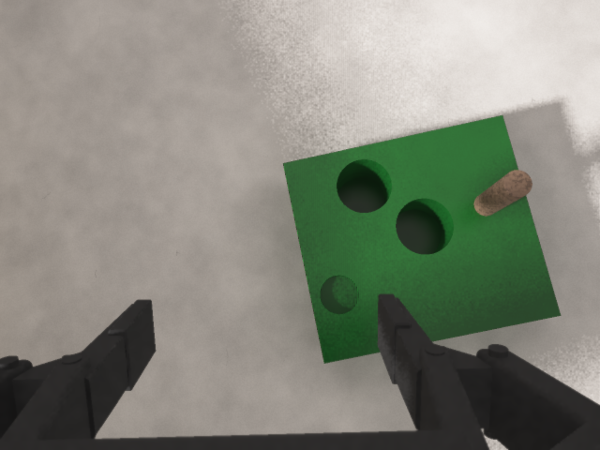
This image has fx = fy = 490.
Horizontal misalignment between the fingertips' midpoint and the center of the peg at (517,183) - 5.0 in
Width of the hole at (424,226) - 1.3 in
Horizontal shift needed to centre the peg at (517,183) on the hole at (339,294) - 3.9 in
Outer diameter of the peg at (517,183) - 0.5 in
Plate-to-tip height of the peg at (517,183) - 2.0 in
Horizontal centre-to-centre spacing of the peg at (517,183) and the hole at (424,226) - 1.5 in
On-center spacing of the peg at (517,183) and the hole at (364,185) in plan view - 2.8 in
